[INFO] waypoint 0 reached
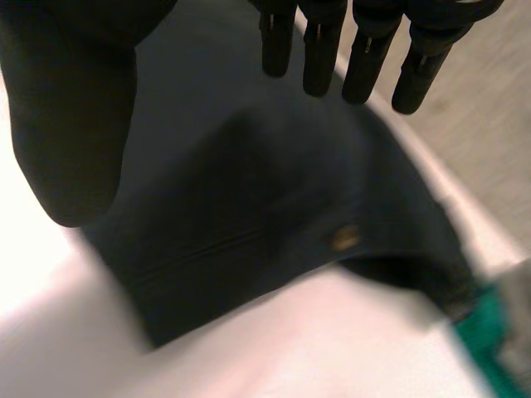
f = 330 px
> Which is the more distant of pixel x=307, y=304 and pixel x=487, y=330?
Pixel x=487, y=330 is more distant.
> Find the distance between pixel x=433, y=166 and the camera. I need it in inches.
Roughly 24.5 inches from the viewpoint.
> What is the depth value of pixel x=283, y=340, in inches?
That's 9.2 inches.
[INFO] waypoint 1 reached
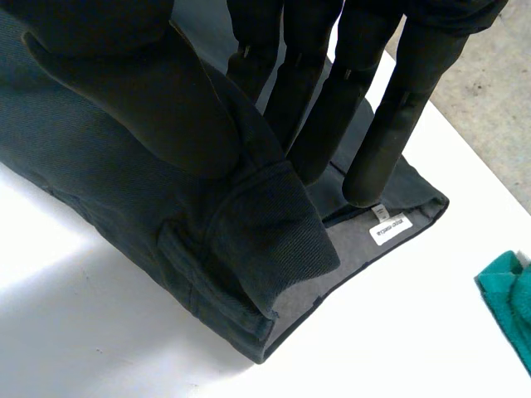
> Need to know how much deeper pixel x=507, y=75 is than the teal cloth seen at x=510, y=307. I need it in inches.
Pixel x=507, y=75 is farther by 9.9 inches.
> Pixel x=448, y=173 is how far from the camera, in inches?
Roughly 19.3 inches from the viewpoint.
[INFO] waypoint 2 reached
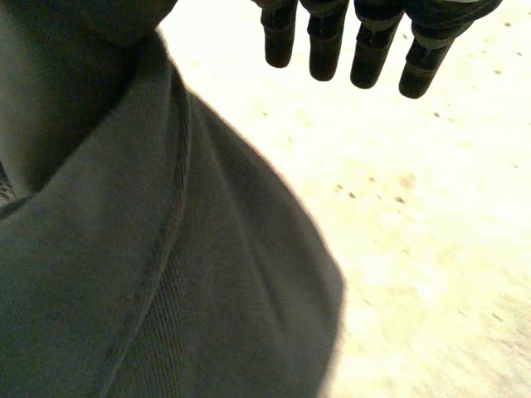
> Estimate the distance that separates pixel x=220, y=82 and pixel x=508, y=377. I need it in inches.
Just about 25.1 inches.
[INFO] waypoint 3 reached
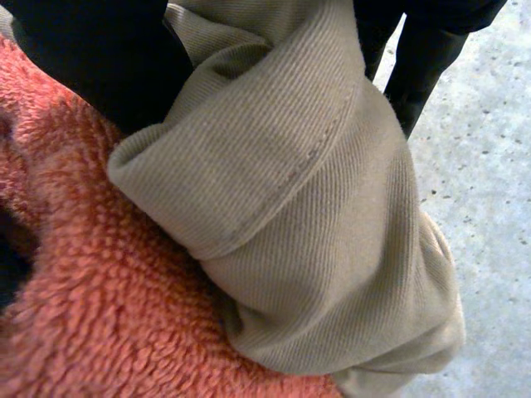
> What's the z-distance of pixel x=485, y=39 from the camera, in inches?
It's roughly 22.5 inches from the lens.
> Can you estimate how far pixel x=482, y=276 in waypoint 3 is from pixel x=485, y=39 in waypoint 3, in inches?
Looks like 16.3 inches.
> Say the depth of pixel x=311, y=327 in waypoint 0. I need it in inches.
That's 9.9 inches.
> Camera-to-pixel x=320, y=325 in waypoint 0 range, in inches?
About 10.2 inches from the camera.
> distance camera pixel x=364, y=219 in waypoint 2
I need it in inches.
20.2 inches or so.
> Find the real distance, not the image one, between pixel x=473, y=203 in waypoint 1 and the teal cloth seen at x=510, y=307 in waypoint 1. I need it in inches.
Roughly 7.6 inches.
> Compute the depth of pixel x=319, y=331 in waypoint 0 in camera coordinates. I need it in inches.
10.0 inches, roughly.
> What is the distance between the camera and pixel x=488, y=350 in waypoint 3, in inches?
Roughly 17.1 inches.
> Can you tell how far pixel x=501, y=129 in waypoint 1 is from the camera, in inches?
Approximately 23.8 inches.
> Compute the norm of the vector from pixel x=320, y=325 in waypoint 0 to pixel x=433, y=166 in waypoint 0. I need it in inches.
Best guess: 19.2 inches.
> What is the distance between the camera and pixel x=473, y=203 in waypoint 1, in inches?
That's 18.8 inches.
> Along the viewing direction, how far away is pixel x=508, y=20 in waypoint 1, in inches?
Somewhere near 21.8 inches.
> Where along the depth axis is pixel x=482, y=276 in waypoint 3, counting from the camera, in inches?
Roughly 18.2 inches from the viewpoint.
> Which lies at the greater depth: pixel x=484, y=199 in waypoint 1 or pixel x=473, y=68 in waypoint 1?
Pixel x=473, y=68 in waypoint 1.
